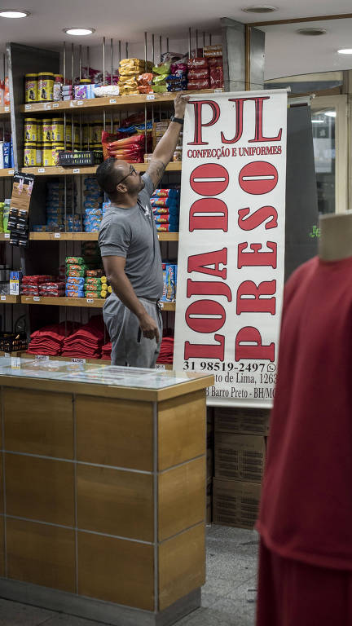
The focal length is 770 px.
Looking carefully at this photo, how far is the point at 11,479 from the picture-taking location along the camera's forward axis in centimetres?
338

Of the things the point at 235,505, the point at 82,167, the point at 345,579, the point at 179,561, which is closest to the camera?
the point at 345,579

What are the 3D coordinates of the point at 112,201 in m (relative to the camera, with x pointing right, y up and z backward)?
(-0.34, 0.60, -4.18)

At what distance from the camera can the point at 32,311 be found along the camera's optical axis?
579 cm

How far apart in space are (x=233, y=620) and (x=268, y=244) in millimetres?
1989

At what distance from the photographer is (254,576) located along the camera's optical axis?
371cm

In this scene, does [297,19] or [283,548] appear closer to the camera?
[283,548]

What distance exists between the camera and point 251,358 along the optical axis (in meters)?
4.33

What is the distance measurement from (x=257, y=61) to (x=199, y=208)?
3.63 ft

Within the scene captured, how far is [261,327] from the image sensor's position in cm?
430

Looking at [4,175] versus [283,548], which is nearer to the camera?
[283,548]

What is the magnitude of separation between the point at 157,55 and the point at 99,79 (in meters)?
0.45

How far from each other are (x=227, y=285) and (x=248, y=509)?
50.6 inches

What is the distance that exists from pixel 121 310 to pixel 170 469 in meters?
1.28

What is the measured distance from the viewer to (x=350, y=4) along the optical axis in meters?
4.46

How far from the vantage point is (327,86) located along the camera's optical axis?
4.43m

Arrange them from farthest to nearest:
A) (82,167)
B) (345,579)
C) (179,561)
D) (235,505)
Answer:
1. (82,167)
2. (235,505)
3. (179,561)
4. (345,579)

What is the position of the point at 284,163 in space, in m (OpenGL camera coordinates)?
(0.60, 0.82, -4.27)

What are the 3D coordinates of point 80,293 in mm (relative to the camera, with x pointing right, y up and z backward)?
(-666, 133, -5391)

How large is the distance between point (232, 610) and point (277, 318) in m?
1.61

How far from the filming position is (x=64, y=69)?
19.1ft

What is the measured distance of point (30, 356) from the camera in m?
5.58

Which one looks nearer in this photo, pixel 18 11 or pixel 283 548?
pixel 283 548
